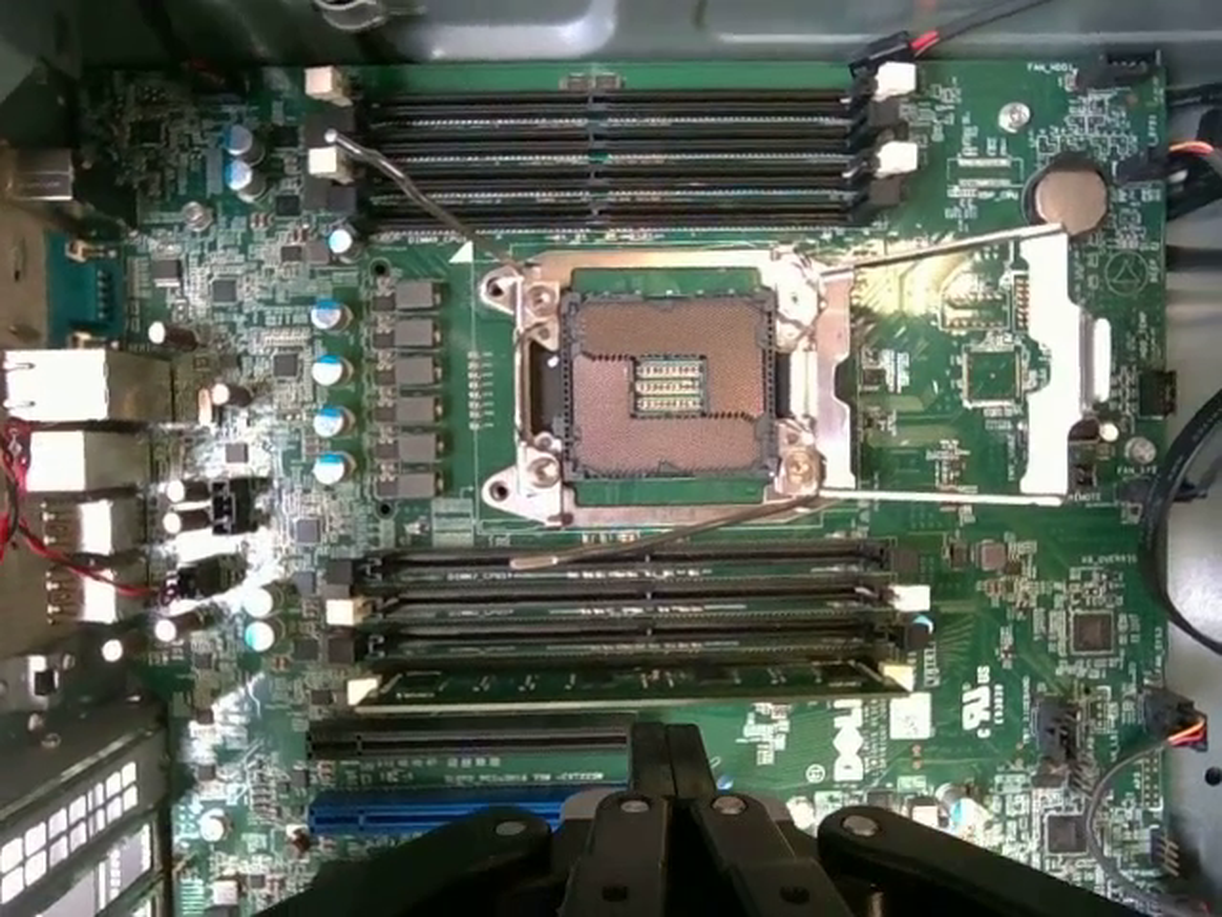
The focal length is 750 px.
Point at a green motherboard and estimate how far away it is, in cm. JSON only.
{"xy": [955, 409], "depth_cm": 21.2}
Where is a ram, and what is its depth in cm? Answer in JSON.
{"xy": [629, 679], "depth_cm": 19.6}
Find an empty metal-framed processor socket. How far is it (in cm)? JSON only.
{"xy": [650, 383], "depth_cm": 21.0}
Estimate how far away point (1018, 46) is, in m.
0.20
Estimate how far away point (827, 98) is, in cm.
20.6
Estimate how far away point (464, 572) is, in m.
0.21
